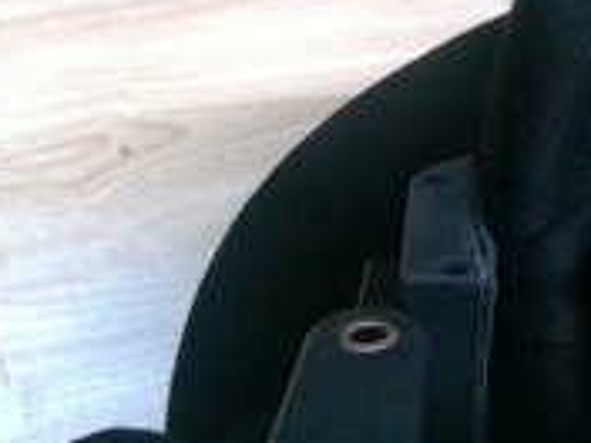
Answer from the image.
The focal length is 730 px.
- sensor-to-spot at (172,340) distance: 236 millimeters.
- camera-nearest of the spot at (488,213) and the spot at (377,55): The spot at (488,213).
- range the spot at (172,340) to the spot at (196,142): 75 millimeters.
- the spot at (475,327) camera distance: 79 millimeters.
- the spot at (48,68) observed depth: 285 millimeters.
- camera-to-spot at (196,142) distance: 275 millimeters.
